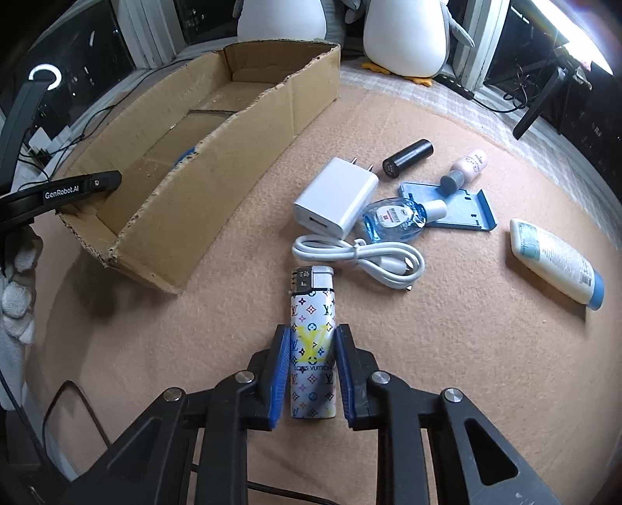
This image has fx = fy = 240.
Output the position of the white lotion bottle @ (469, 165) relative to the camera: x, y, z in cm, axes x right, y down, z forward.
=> [12.5, -8.3, 14.7]
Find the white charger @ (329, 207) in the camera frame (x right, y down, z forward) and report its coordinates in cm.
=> [1.0, -3.5, 13.0]
